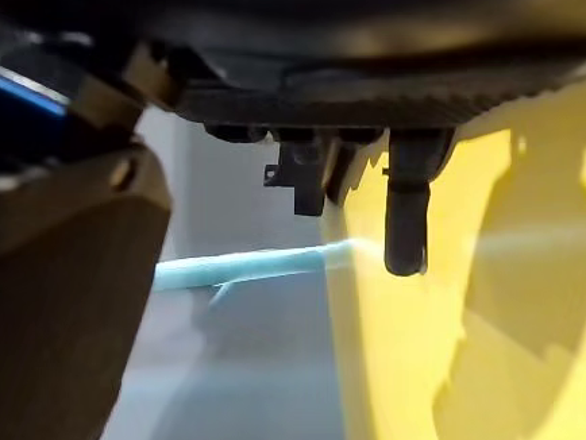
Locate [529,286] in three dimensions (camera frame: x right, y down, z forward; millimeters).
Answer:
(70, 20, 120)

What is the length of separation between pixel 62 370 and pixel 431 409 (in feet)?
0.33

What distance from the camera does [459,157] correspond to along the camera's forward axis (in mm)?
159

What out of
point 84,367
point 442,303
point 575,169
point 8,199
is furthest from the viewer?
point 442,303

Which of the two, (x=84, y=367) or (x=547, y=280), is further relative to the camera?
(x=547, y=280)

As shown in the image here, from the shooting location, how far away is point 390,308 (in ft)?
0.64

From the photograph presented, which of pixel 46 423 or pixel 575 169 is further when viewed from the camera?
pixel 575 169

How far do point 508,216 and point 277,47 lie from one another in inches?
3.90

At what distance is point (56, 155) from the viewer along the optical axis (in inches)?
2.02

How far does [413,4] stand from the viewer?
0.164ft

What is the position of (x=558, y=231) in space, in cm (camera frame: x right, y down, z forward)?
(7.4, 0.3, 11.1)

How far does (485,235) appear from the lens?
0.14m

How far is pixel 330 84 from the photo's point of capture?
60mm

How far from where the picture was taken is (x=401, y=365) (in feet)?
0.47

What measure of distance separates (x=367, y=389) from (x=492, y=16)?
15.6 centimetres

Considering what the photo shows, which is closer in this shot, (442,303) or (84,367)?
(84,367)

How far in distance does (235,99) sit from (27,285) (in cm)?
4.1

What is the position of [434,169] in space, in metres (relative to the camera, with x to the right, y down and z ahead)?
(0.038, -0.013, 0.108)

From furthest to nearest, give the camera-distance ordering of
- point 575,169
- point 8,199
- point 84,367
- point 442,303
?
point 442,303
point 575,169
point 84,367
point 8,199

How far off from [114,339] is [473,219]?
4.78 inches

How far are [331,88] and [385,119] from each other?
18 millimetres

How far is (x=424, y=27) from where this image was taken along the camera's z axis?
2.06 inches

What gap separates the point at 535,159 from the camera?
97 mm
